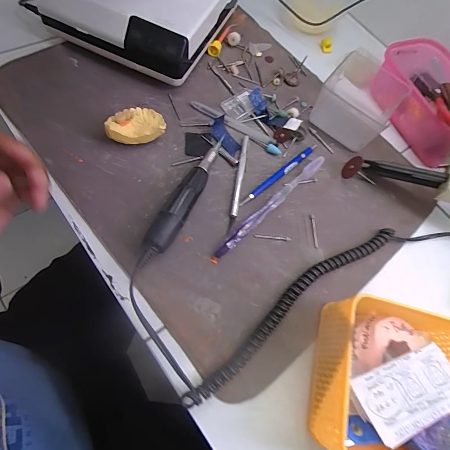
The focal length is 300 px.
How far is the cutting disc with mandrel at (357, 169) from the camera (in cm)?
38.5
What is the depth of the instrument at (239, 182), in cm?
36.1
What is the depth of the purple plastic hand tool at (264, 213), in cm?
34.8
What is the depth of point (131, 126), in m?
0.332
